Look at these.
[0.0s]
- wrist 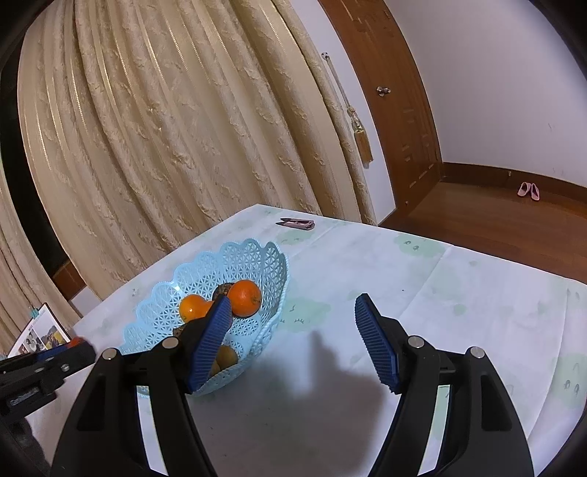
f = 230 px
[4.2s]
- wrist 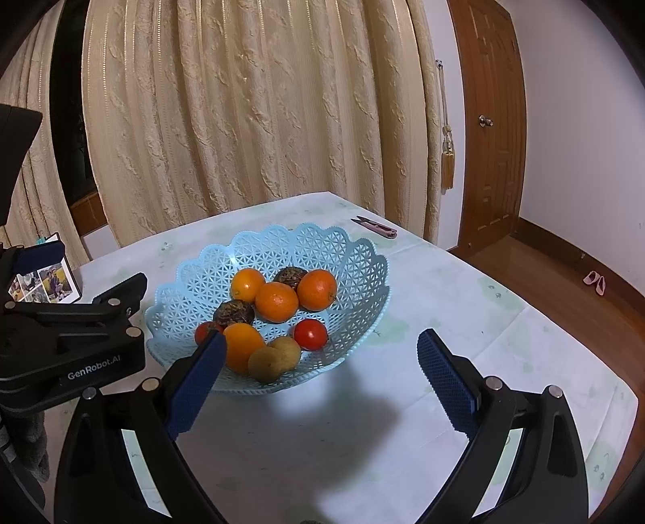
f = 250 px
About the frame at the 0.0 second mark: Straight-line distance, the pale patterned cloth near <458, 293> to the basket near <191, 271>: 0.316 m.
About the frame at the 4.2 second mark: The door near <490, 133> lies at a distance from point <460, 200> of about 0.541 m.
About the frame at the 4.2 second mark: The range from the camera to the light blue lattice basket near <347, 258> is 0.252 m.
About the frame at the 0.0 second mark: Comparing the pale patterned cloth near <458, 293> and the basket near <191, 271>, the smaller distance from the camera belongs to the pale patterned cloth.
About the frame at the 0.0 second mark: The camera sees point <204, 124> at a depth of 0.688 m.
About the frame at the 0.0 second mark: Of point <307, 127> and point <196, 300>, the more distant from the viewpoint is point <307, 127>.
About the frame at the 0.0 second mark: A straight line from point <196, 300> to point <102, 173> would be 0.654 m long.
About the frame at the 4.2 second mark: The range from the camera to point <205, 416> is 0.149 m.
